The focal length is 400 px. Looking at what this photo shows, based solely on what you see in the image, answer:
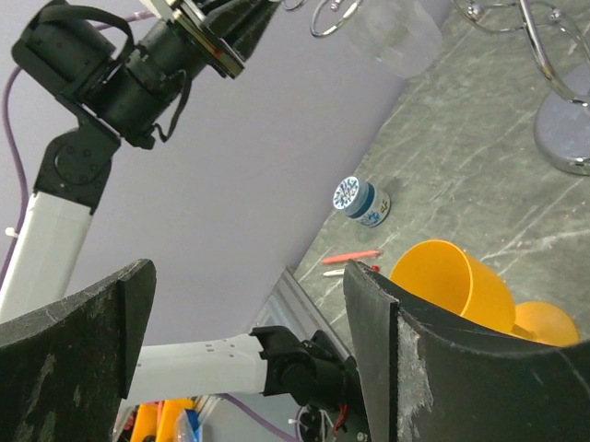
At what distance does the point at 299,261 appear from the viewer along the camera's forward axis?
84.3 cm

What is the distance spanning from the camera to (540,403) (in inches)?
1.99

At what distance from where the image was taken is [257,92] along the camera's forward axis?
2.260 feet

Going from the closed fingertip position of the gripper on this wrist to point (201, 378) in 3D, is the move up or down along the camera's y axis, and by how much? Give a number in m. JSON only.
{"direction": "down", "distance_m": 0.166}

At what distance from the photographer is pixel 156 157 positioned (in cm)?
66.7

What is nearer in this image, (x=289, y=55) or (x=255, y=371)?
(x=255, y=371)

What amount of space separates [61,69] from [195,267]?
488mm

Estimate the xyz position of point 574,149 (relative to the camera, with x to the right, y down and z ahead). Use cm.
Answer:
(29.0, -7.4, 43.5)

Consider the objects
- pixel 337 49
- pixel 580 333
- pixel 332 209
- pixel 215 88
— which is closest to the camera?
pixel 580 333

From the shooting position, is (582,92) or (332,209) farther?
(332,209)

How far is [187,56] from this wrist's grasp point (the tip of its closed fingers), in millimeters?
260

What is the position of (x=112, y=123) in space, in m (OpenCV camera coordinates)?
(-0.168, -0.090, 0.355)

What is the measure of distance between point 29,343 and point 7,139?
0.626 meters

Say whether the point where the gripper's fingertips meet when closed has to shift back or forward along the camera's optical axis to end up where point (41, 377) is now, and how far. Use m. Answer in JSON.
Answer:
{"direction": "back", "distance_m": 0.079}

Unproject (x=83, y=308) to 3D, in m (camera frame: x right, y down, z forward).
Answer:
(-0.049, 0.020, 0.089)

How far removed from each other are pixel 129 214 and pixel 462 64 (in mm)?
606

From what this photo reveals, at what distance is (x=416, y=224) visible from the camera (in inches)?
23.57

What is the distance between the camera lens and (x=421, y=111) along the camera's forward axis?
2.265 feet

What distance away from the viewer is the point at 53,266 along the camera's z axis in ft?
1.181

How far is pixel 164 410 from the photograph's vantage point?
87.2 centimetres

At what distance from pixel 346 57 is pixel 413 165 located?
236 millimetres

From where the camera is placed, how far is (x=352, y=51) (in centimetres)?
72.2

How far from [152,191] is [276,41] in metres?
0.333

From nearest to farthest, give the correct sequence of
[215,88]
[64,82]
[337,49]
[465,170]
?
[64,82] → [465,170] → [215,88] → [337,49]

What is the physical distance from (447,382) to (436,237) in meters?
0.520

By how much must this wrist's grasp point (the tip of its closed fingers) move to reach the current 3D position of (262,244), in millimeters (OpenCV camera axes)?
(-49, 29, 647)

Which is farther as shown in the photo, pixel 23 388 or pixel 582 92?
pixel 582 92
